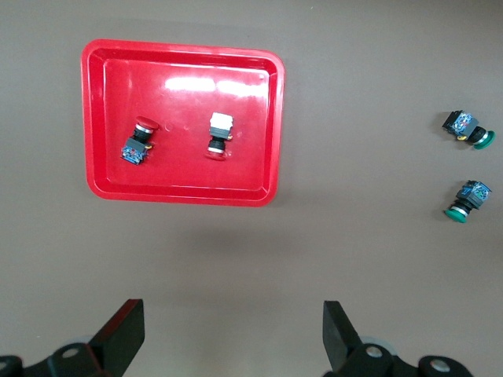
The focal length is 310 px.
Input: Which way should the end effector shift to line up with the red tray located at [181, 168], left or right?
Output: left
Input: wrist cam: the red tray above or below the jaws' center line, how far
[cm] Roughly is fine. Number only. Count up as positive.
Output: +7
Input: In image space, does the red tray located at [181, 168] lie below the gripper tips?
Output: no
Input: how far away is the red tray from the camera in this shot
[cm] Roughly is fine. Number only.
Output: 56
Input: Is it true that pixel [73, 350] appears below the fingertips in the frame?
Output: yes
